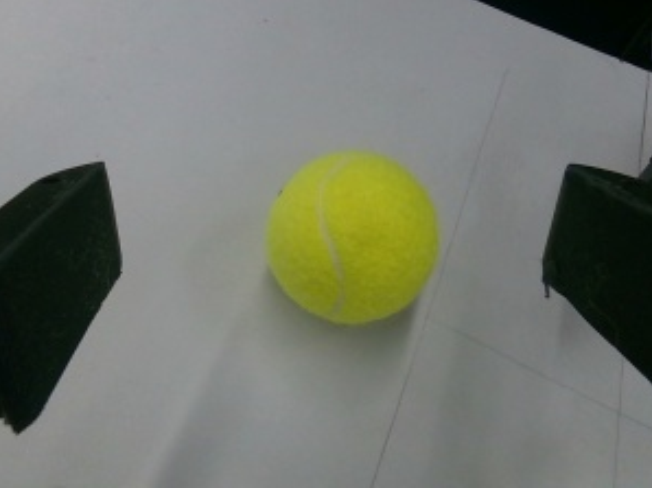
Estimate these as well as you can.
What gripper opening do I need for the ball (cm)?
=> 6.2
